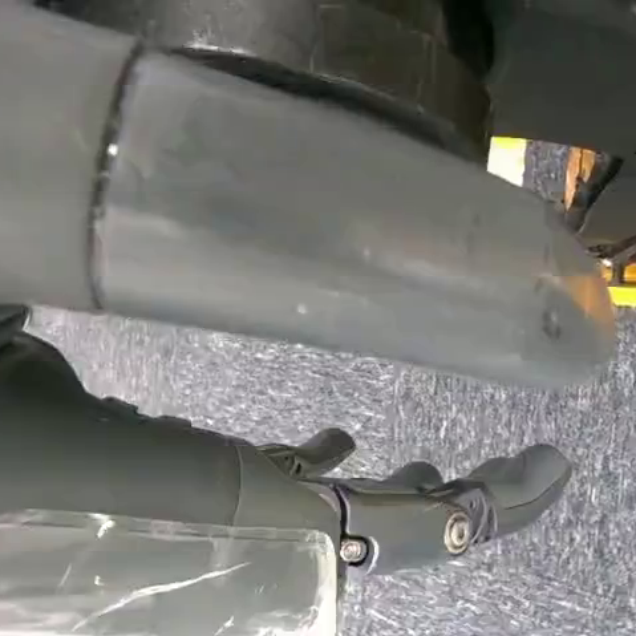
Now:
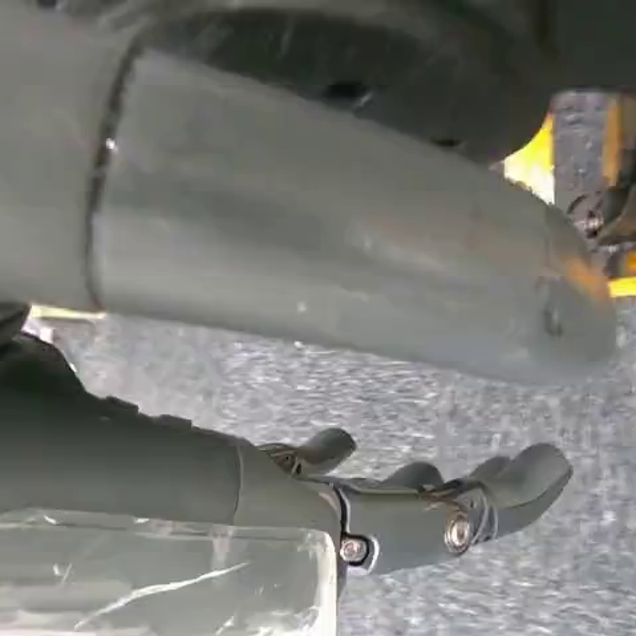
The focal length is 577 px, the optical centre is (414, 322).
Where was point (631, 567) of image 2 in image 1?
[557, 558]
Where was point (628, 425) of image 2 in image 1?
[569, 425]
